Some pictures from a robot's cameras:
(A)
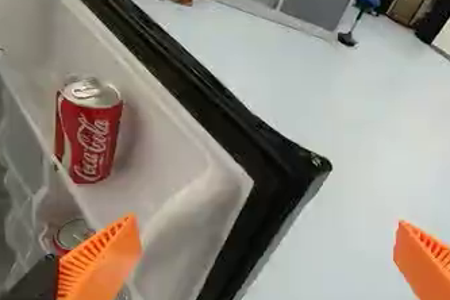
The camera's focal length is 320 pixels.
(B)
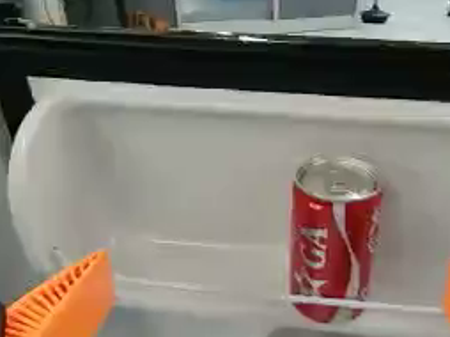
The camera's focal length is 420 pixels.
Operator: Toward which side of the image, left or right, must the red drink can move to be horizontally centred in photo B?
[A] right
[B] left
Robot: B
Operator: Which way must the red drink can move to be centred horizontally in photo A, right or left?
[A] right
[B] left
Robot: A
